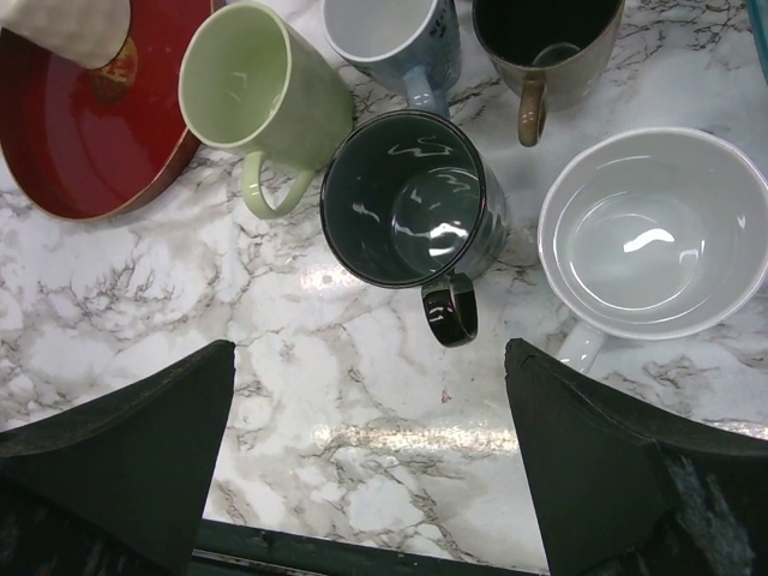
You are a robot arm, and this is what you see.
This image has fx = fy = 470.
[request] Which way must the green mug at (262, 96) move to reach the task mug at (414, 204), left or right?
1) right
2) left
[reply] 1) right
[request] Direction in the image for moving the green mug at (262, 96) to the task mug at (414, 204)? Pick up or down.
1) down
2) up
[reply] 1) down
